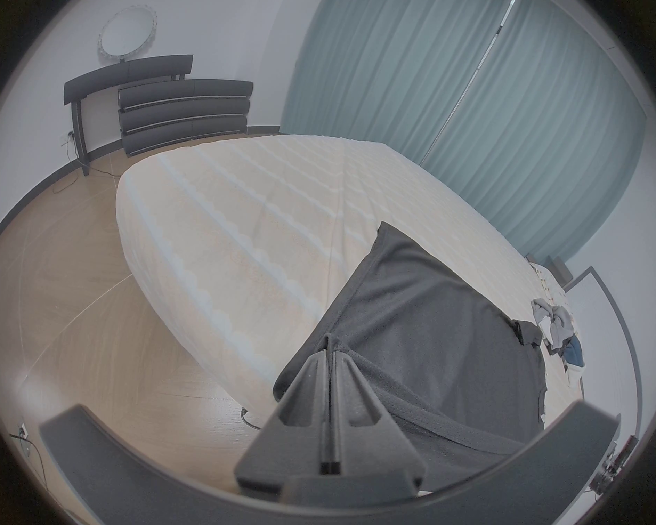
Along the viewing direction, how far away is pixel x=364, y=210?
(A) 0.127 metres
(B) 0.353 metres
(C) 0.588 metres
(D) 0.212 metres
(B)
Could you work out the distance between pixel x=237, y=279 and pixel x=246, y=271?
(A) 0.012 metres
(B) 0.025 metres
(A)
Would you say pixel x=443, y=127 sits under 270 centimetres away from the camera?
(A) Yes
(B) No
(A)
